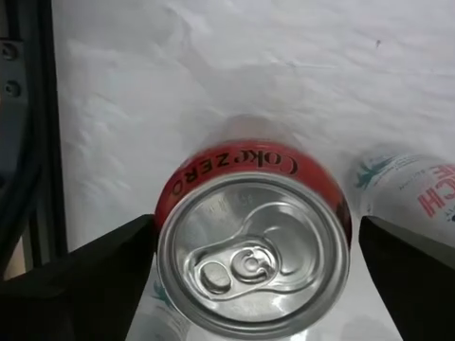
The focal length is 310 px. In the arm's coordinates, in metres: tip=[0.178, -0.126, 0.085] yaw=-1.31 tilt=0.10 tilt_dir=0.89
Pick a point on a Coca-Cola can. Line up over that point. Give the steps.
Coca-Cola can: at (254, 214)
Spot straight below the gripper: (256, 226)
Error right in the image: about -0.001 m
Error up in the image: about 0.012 m
Image right, in the arm's axes = (cos(yaw), sin(yaw)) = (cos(-1.31), sin(-1.31)) = (0.258, -0.966)
Image up, in the arm's axes = (-sin(yaw), cos(yaw)) = (0.966, 0.258)
Move = error right * image right + error up * image up = -0.001 * (0.258, -0.966) + 0.012 * (0.966, 0.258) = (0.011, 0.004) m
New position = tip + move = (0.178, -0.126) + (0.011, 0.004) = (0.189, -0.122) m
Distance to move = sqrt(0.011^2 + 0.004^2) = 0.012 m
Lined up to begin with (within 0.02 m)? 0.012 < 0.02, so yes
